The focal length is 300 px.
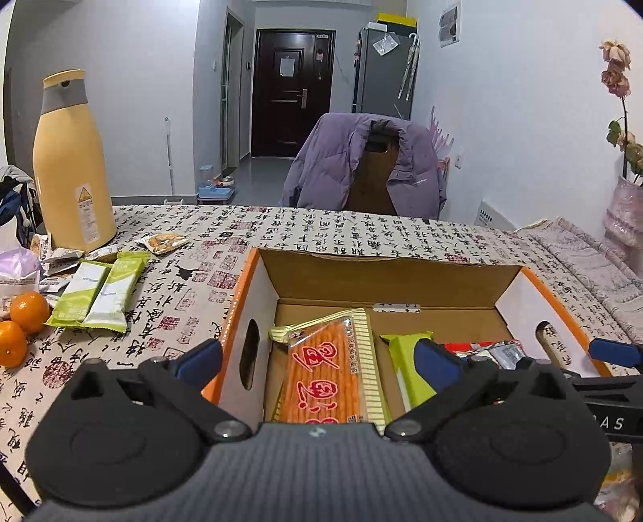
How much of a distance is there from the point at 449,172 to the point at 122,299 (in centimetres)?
200.7

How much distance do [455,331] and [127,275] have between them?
406mm

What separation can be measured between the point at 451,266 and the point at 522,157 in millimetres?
1156

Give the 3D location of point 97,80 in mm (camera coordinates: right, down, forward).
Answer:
(-2121, -1799, 1841)

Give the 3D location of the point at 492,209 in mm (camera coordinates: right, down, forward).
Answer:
(866, -292, 1307)

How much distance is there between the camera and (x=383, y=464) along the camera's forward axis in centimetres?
4.7

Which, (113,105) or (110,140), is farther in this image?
(110,140)

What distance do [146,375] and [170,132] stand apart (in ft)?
9.14

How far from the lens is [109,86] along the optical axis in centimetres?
190.5

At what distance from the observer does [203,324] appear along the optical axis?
0.980ft

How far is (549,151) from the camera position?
85.7cm

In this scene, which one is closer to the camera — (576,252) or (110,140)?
(576,252)

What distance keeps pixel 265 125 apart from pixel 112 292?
4532 mm

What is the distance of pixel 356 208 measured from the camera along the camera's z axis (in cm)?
116.3

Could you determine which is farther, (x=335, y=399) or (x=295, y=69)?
(x=295, y=69)

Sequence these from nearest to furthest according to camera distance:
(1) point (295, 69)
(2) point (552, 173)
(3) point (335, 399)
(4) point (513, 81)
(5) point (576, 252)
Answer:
(3) point (335, 399), (5) point (576, 252), (2) point (552, 173), (4) point (513, 81), (1) point (295, 69)

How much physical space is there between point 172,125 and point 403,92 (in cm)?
217.8

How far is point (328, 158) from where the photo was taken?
1051mm

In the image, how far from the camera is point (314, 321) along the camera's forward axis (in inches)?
10.87

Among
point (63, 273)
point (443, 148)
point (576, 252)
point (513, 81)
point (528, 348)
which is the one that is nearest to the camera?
point (528, 348)

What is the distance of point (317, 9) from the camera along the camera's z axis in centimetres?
319.2

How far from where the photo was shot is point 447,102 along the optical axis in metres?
1.77

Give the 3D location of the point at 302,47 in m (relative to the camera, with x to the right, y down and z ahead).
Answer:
(-0.239, -3.274, 3.581)
